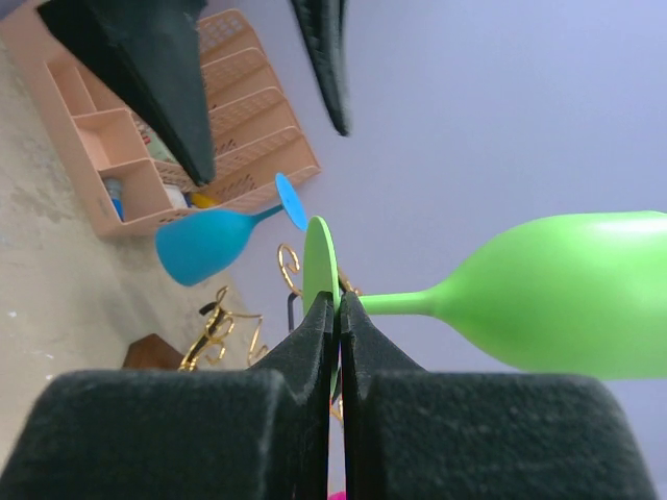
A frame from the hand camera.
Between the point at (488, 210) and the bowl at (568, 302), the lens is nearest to the bowl at (568, 302).
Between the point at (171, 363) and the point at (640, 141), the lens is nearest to the point at (171, 363).
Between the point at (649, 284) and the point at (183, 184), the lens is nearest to the point at (649, 284).
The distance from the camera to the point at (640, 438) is 30 inches.
